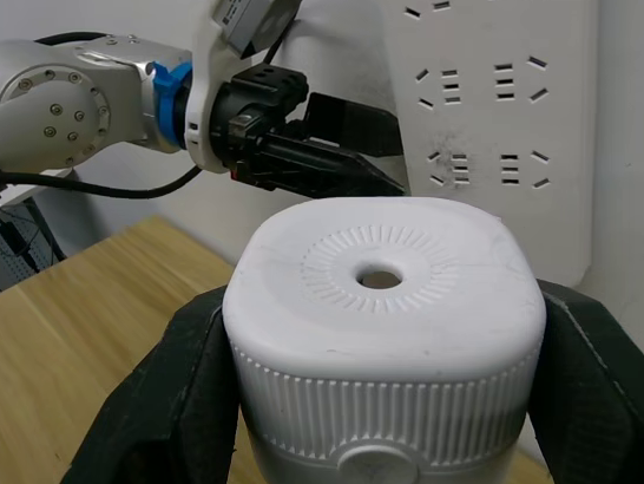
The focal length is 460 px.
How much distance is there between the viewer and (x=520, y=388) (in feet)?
0.23

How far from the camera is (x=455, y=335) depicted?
6.8 cm

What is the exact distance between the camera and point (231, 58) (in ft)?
0.79

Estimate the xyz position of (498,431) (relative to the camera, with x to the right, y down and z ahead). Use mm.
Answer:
(28, 30, 71)

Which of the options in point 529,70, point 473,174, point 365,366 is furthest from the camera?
point 473,174

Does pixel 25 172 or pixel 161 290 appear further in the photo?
pixel 161 290

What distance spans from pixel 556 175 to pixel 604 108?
0.04 m

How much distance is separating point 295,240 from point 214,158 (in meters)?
0.18

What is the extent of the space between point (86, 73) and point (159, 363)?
0.22m

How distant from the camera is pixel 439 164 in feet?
0.78

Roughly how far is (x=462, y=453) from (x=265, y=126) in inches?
7.82

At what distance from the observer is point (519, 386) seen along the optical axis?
70mm

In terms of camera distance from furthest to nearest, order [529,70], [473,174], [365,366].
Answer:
[473,174], [529,70], [365,366]

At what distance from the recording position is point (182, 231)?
0.65 metres

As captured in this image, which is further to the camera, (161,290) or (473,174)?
(161,290)

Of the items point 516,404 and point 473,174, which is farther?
point 473,174

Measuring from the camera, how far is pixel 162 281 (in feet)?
1.84

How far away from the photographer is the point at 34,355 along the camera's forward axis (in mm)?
484

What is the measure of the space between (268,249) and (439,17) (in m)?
0.15

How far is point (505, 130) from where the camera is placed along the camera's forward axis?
0.677 ft

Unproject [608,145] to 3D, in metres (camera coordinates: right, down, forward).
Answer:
(0.131, -0.044, 0.205)

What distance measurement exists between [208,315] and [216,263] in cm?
51.0

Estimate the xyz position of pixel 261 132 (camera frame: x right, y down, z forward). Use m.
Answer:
(-0.031, -0.056, 0.238)
